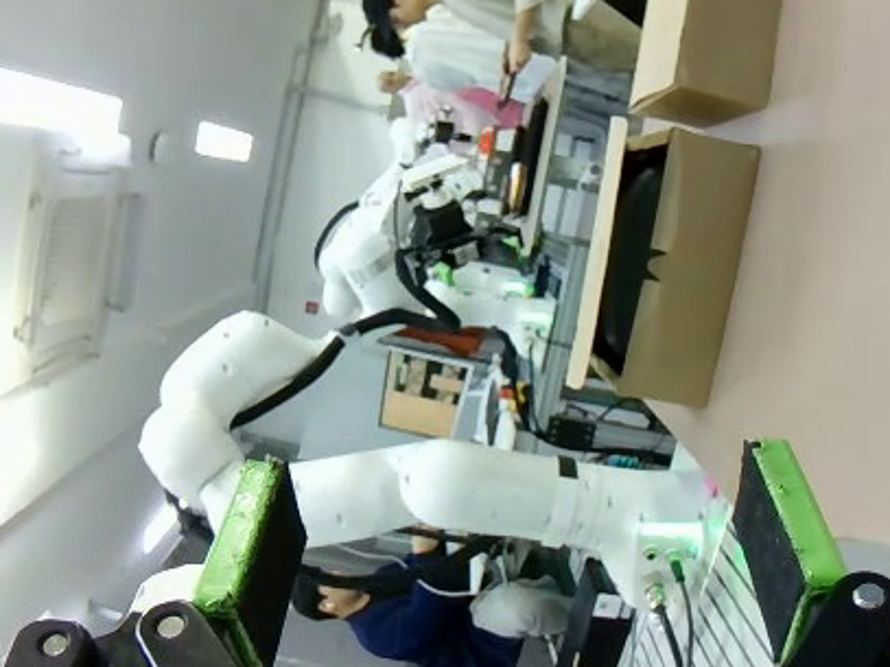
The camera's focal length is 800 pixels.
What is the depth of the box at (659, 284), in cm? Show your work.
Actual size ≈ 23.2 cm
Endpoints: (640, 393), (686, 133)
Size in the image = sqrt((686 - 640)^2 + (393 - 133)^2) = 264 px
Distance = focal length * actual size / size in the image = 800 * 23.2 / 264 = 70.3 cm
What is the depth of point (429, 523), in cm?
90.1
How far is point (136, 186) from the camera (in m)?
3.375
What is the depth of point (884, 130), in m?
0.458
